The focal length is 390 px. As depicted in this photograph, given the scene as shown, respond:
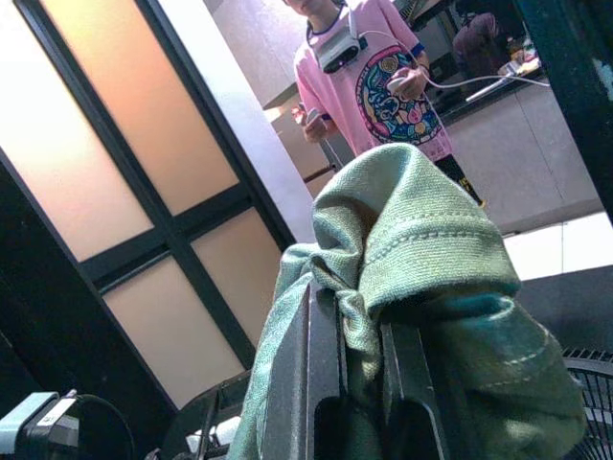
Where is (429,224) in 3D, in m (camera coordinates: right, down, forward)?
(0.027, 0.000, 0.082)

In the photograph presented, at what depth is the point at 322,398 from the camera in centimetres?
6.7

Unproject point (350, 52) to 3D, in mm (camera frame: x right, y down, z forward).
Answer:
(162, -592, 1327)

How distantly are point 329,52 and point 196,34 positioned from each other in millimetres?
467

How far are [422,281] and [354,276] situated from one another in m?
0.018

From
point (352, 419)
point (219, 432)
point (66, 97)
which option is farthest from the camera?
point (66, 97)

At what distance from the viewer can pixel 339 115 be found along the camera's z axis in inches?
57.41

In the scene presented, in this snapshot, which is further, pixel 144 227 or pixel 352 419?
pixel 144 227

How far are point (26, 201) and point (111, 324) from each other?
23.7 centimetres

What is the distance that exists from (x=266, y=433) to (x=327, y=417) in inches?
0.44

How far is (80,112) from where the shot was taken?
3.515 feet

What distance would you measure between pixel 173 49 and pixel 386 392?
56.28 inches

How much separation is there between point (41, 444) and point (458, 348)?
0.381 metres

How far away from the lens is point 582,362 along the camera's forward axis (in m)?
0.448

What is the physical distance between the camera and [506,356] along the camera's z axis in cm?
7.9

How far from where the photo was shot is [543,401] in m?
0.082

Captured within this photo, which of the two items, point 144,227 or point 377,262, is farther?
point 144,227

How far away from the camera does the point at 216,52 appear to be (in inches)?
55.24

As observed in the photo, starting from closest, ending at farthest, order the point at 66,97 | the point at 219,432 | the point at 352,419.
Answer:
the point at 352,419, the point at 219,432, the point at 66,97

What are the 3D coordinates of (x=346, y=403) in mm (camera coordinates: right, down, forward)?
(8, 32, 70)

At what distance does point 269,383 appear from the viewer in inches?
3.04

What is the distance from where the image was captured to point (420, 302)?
8.0cm

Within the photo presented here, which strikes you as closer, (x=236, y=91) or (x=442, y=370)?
(x=442, y=370)
